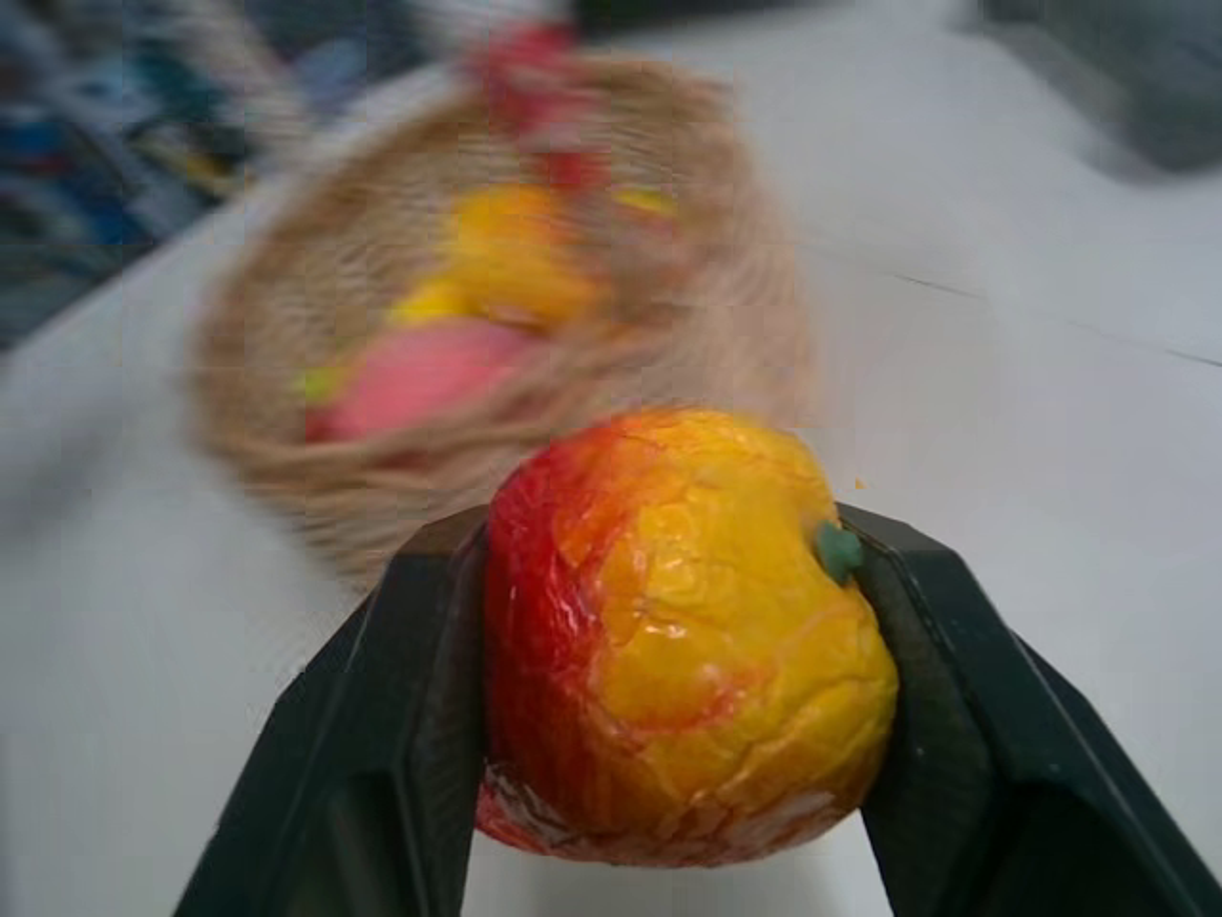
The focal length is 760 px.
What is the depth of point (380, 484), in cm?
17.2
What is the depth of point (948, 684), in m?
0.062
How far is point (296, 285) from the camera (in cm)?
29.6
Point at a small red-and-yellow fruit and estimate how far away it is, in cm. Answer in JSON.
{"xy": [678, 633], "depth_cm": 6.5}
